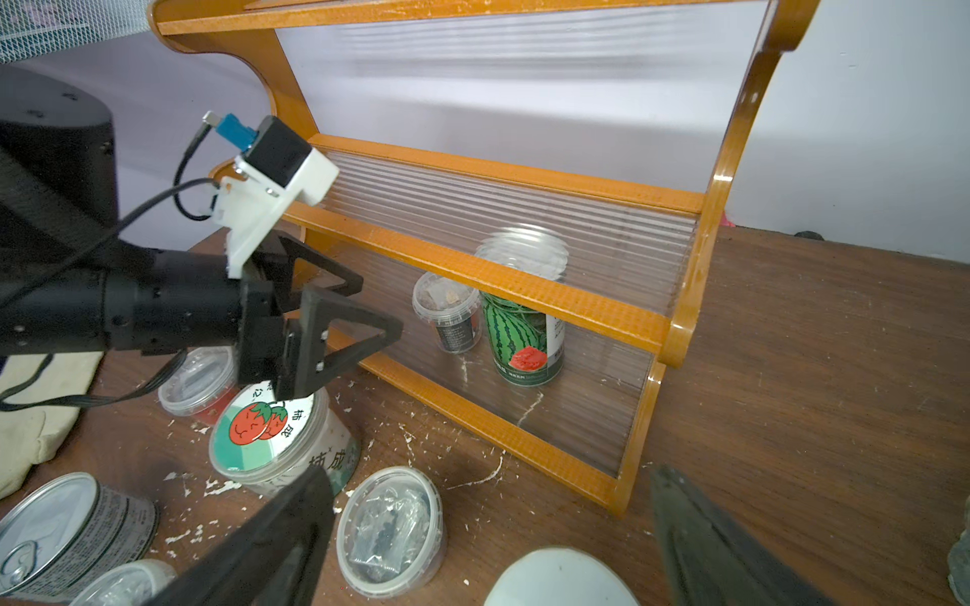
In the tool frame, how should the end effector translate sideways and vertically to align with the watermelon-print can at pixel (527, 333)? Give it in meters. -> Shift 0.030 meters to the right and 0.060 meters down.
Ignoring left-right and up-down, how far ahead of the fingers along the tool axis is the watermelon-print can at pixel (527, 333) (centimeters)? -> 16.9 centimeters forward.
